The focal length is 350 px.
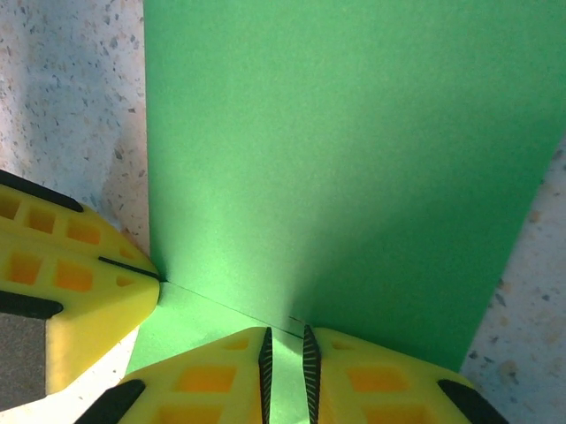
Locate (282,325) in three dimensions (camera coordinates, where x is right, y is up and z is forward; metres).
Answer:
(-0.001, -0.031, 0.097)

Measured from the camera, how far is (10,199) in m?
0.101

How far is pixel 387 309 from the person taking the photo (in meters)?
0.079

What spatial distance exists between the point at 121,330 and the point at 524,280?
0.358 feet

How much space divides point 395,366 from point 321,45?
6.8 centimetres

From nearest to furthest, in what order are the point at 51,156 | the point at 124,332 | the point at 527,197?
the point at 527,197, the point at 124,332, the point at 51,156

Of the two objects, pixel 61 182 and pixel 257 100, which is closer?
pixel 257 100

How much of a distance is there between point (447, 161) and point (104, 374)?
6.84 inches

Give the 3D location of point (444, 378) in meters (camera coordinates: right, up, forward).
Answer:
(0.030, -0.030, 0.063)

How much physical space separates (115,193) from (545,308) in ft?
0.420

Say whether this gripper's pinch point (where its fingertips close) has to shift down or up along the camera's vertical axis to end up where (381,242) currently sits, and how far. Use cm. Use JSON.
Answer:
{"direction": "up", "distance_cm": 2.9}

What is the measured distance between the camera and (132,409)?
55 mm

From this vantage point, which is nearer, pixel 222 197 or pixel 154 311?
pixel 222 197

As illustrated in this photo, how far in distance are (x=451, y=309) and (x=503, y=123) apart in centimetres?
3.8

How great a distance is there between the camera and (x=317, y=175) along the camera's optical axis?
0.264 ft

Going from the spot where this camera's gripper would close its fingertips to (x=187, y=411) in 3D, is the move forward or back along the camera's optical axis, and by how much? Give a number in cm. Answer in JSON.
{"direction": "back", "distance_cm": 3.5}

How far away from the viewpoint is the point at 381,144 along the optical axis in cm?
7.1

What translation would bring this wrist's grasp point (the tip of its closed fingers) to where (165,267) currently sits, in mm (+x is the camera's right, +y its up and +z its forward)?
(-42, 17, 26)

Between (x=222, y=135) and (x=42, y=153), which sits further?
(x=42, y=153)

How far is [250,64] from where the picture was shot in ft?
0.271

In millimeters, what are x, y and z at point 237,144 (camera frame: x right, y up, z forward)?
(-12, 19, 91)

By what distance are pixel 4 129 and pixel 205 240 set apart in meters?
0.127

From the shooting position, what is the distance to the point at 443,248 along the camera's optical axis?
0.069 m

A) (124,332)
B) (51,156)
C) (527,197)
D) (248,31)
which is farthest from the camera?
(51,156)

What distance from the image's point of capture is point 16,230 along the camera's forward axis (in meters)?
0.094

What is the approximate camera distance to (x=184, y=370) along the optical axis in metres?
0.069

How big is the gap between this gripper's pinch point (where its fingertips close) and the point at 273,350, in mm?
11
